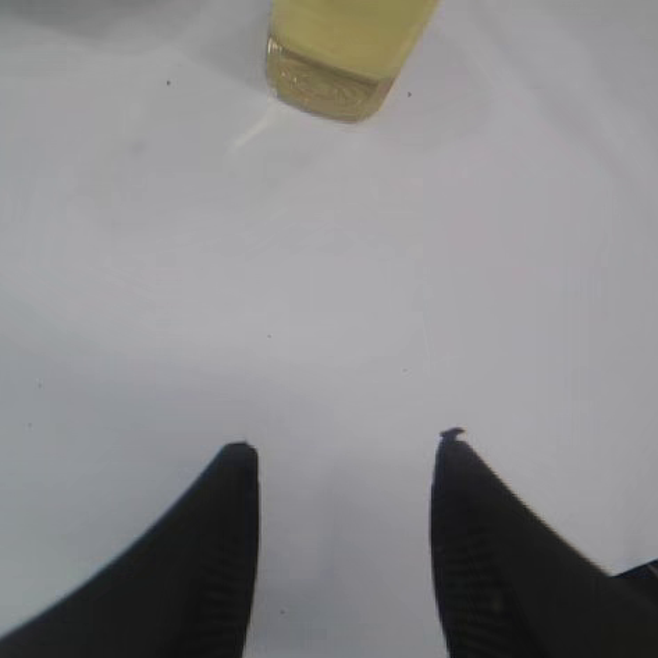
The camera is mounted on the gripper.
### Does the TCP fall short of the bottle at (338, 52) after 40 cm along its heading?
No

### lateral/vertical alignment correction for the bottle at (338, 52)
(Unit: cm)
Left by 0.2 cm, up by 7.1 cm

